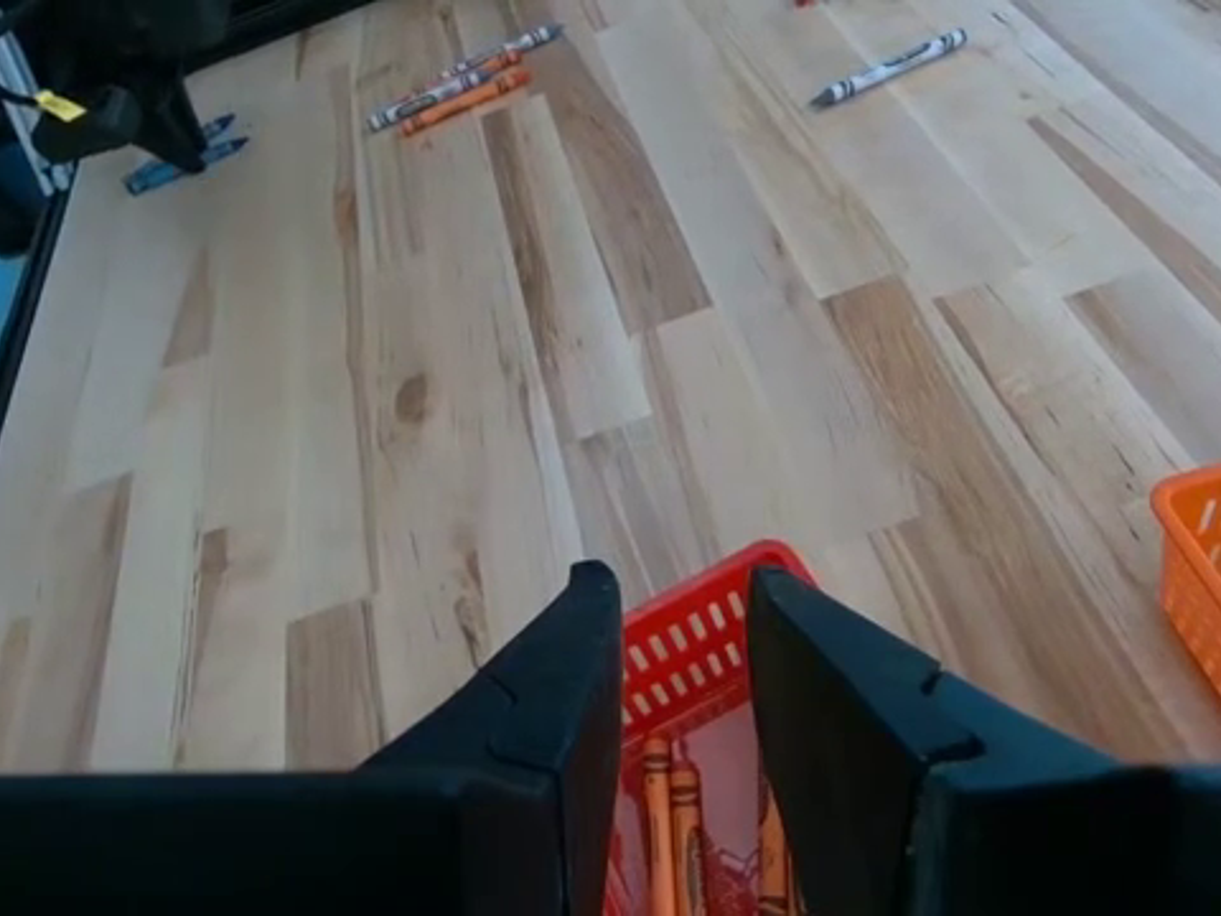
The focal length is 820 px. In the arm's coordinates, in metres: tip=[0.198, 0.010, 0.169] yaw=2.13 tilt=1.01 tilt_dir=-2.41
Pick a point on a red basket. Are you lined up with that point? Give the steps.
Red basket: at (688, 708)
Spot straight below the gripper: (807, 853)
Gap right in the image ≈ -0.034 m
Gap up in the image ≈ 0.045 m
Image right, in the arm's axes = (cos(yaw), sin(yaw)) = (cos(2.13), sin(2.13)) = (-0.531, 0.848)
Image up, in the arm's axes = (-sin(yaw), cos(yaw)) = (-0.848, -0.531)
Move = gap right × image right + gap up × image up = -0.034 × (-0.531, 0.848) + 0.045 × (-0.848, -0.531) = (-0.020, -0.053) m
New position = tip + move = (0.198, 0.010) + (-0.020, -0.053) = (0.178, -0.043) m
Distance to move = √((-0.020)² + (-0.053)²) = 0.057 m
Lined up (within 0.02 m)? 0.057 ≥ 0.02, so no
